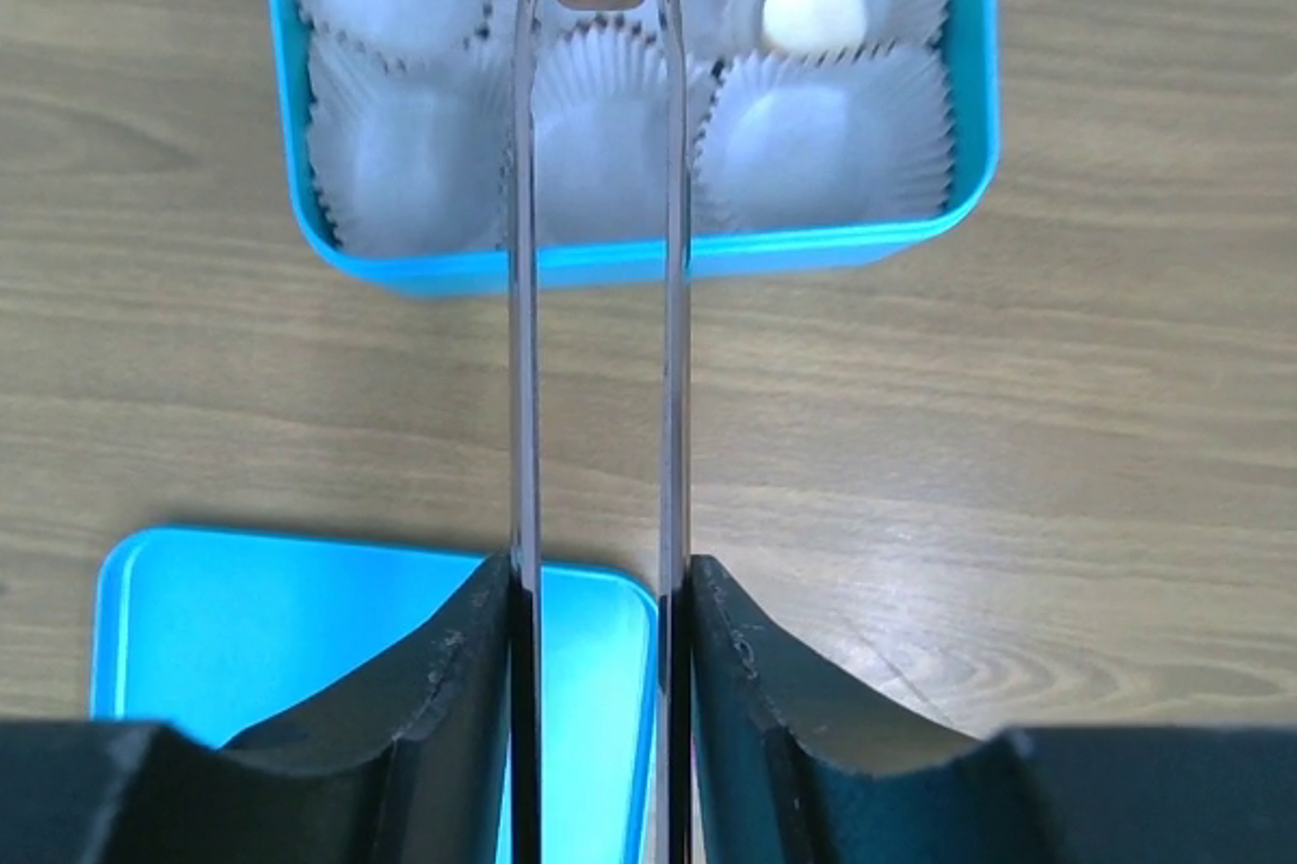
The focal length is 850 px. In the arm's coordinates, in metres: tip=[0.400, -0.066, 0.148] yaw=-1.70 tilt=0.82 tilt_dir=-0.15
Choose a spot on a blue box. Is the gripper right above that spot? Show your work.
Blue box: at (973, 29)
Where the gripper would land: (600, 503)
Gap right in the picture ≈ 0.101 m
Gap up in the picture ≈ 0.130 m
Picture right, in the arm's axes = (cos(yaw), sin(yaw)) = (cos(-1.70), sin(-1.70)) = (-0.129, -0.992)
Picture up, in the arm's axes = (-sin(yaw), cos(yaw)) = (0.992, -0.129)
Move = gap right × picture right + gap up × picture up = 0.101 × (-0.129, -0.992) + 0.130 × (0.992, -0.129) = (0.116, -0.117) m
Target = tip + move = (0.400, -0.066) + (0.116, -0.117) = (0.516, -0.183) m
Distance to move = √(0.116² + (-0.117)²) = 0.165 m
Lined up (within 0.02 m)? 0.165 ≥ 0.02, so no
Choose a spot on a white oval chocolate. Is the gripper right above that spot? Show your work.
White oval chocolate: at (813, 7)
Where the gripper would land: (600, 503)
Gap right in the picture ≈ 0.065 m
Gap up in the picture ≈ 0.148 m
Picture right, in the arm's axes = (cos(yaw), sin(yaw)) = (cos(-1.70), sin(-1.70)) = (-0.129, -0.992)
Picture up, in the arm's axes = (-sin(yaw), cos(yaw)) = (0.992, -0.129)
Move = gap right × picture right + gap up × picture up = 0.065 × (-0.129, -0.992) + 0.148 × (0.992, -0.129) = (0.138, -0.084) m
Target = tip + move = (0.400, -0.066) + (0.138, -0.084) = (0.538, -0.150) m
Distance to move = √(0.138² + (-0.084)²) = 0.162 m
Lined up (within 0.02 m)? 0.162 ≥ 0.02, so no
